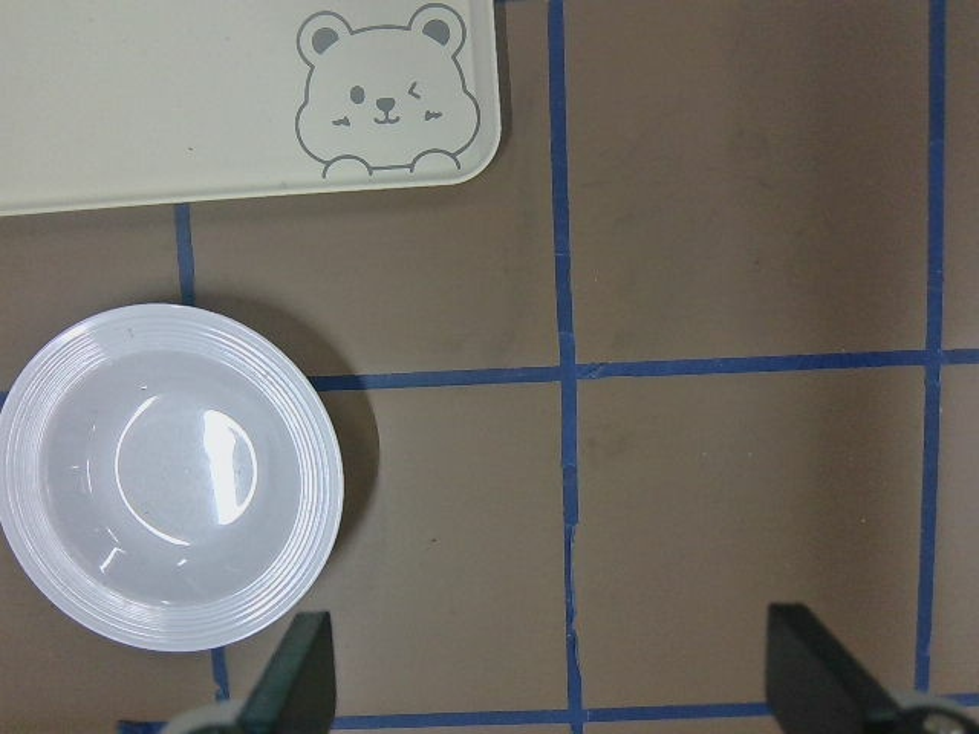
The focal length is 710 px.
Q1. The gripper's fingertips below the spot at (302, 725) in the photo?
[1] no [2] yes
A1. 1

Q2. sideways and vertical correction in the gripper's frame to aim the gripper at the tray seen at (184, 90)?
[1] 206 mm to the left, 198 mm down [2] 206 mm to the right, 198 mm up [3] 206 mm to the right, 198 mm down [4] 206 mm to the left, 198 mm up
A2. 4

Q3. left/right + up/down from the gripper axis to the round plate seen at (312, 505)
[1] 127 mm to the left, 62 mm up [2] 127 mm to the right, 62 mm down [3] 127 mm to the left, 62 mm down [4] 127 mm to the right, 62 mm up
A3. 3

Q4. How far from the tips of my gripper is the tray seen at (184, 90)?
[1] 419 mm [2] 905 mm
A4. 1

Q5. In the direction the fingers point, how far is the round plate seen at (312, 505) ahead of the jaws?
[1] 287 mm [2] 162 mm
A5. 1

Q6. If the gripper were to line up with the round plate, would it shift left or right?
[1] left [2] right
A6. 1

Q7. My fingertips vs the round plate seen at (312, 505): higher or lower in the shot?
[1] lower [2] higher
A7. 1

